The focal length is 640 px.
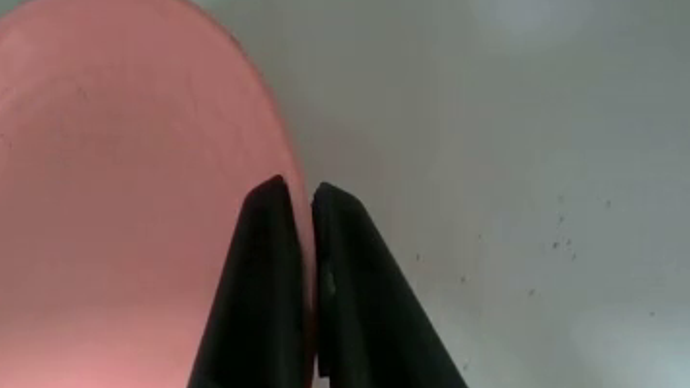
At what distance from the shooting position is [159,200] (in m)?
0.147

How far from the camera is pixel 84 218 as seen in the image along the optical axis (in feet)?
0.514

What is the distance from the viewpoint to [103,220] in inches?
6.08

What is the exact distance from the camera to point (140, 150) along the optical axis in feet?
0.493

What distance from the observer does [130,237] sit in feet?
0.493

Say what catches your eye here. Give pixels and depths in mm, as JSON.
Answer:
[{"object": "pink plate", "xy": [61, 290], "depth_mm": 158}]

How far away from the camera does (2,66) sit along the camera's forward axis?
17.2 cm

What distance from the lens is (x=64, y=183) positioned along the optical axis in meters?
0.161

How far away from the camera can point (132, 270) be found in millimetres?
150
